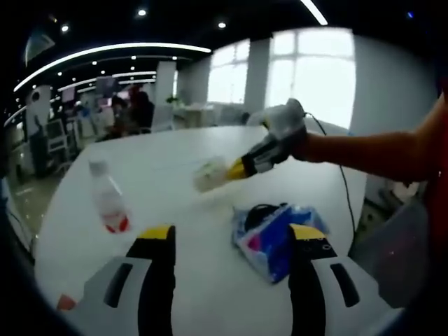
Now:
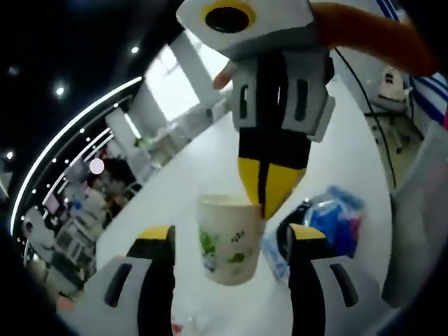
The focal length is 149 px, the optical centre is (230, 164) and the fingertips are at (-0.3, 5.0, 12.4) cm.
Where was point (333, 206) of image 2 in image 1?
[304, 212]
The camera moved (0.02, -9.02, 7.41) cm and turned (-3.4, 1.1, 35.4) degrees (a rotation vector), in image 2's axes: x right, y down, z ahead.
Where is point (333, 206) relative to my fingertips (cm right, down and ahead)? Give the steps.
Same point in image 1: (304, 212)
Lens distortion: too large to triangulate
Estimated depth ≈ 19.4 cm
Right of the camera ≈ 17.0 cm
Down from the camera ≈ 6.9 cm
Offset = (right, down, depth) - fingertips = (17.0, 6.9, 19.4) - (-0.3, 5.0, 12.4) = (17.3, 1.9, 7.0) cm
Would closing now pinch that exact spot? no
